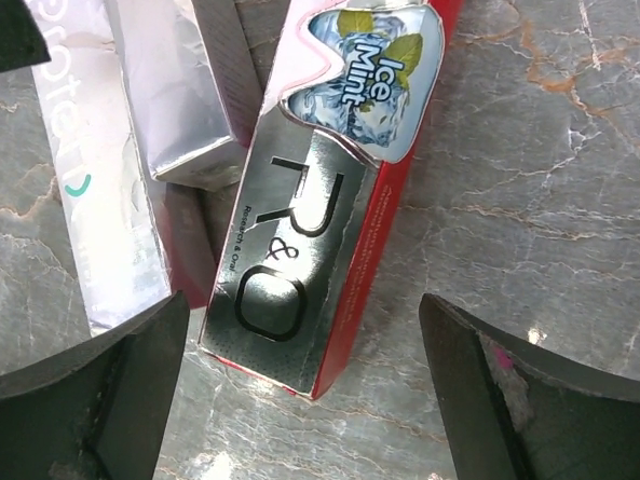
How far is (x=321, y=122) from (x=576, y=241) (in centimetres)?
9.9

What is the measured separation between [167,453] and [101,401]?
5.48 inches

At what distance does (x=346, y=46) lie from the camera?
137mm

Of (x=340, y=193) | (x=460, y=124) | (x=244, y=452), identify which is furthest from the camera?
(x=244, y=452)

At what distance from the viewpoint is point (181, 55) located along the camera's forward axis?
147 millimetres

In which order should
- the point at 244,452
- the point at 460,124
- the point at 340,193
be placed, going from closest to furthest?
the point at 340,193 → the point at 460,124 → the point at 244,452

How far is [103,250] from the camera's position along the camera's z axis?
16.7 centimetres

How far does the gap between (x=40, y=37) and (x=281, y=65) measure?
7.7 centimetres

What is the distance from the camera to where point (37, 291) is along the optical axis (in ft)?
0.750

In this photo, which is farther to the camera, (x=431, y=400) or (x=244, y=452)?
(x=244, y=452)

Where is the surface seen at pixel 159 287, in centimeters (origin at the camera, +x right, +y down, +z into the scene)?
(-6.2, 1.8, 15.9)

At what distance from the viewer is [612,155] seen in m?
0.148

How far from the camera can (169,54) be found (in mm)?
148

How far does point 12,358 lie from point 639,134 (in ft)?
1.040

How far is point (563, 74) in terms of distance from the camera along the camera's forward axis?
0.501 ft

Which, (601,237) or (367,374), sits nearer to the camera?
(601,237)

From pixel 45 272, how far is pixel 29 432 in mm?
195

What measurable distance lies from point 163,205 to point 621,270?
169 mm

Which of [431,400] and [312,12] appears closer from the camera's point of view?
[312,12]

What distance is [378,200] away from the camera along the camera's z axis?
0.137 m

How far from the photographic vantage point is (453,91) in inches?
6.44

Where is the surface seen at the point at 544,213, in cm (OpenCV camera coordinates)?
(8.1, -1.0, 15.4)

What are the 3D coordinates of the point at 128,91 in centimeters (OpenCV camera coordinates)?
(-7.1, -5.6, 15.6)
